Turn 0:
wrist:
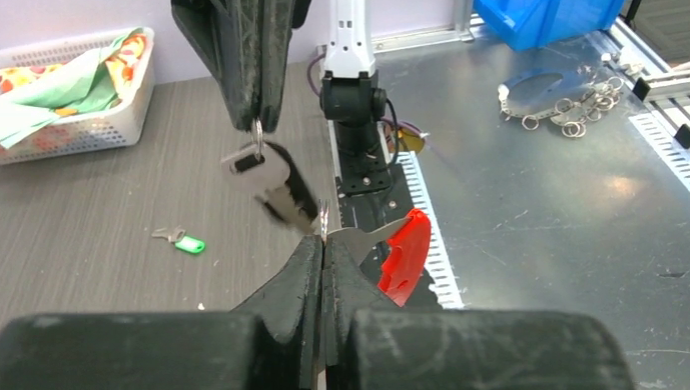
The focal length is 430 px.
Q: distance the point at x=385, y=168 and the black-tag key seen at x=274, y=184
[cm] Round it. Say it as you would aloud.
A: Fifty centimetres.
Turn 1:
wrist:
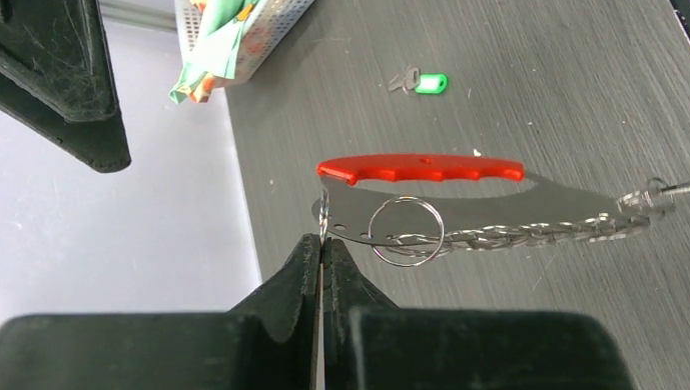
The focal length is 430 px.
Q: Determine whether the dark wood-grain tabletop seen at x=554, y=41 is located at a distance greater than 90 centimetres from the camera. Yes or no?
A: No.
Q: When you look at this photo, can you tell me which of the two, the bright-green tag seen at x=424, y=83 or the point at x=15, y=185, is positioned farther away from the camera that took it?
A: The point at x=15, y=185.
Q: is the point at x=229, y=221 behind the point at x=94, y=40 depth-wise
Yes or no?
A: Yes.
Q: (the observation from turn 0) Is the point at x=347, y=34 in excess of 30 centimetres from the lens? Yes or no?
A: Yes.
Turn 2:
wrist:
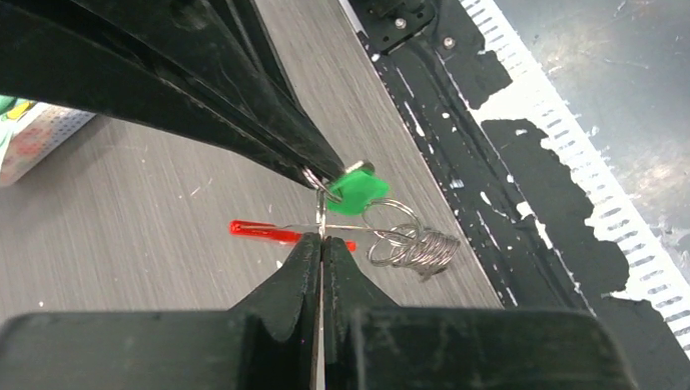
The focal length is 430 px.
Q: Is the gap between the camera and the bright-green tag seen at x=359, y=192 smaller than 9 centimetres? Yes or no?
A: No.
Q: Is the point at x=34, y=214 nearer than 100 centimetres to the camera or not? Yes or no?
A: Yes.
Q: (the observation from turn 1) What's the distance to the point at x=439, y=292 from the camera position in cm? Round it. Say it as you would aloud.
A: Fifty centimetres.
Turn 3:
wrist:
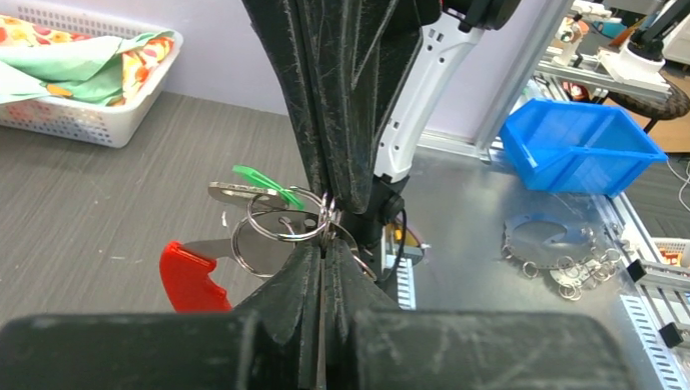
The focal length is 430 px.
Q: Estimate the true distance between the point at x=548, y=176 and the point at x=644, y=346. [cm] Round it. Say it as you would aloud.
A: Thirty-one centimetres.
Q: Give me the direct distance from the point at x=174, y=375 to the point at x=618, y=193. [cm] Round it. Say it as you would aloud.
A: Ninety-nine centimetres.
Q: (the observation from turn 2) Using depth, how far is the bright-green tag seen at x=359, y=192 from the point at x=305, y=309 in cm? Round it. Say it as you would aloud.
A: Eight centimetres.
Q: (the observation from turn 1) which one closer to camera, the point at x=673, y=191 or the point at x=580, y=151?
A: The point at x=673, y=191.
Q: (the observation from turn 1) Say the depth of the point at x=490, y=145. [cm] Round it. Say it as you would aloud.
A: Forty-five centimetres.
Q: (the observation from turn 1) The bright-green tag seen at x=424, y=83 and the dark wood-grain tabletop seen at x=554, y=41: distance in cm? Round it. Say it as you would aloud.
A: Fifteen centimetres.
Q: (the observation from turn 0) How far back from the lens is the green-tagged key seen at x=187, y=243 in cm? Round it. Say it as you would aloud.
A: Sixty centimetres.
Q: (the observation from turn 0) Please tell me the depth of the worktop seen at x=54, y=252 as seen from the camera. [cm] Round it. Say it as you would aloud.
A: Sixty-two centimetres.
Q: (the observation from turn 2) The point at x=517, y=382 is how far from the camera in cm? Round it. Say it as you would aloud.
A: Three centimetres.
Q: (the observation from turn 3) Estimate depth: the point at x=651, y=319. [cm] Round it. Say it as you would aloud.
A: Sixty-six centimetres.
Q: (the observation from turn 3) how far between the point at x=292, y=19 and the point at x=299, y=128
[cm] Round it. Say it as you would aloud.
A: Three centimetres.
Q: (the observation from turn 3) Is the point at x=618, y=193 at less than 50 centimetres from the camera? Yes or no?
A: No.
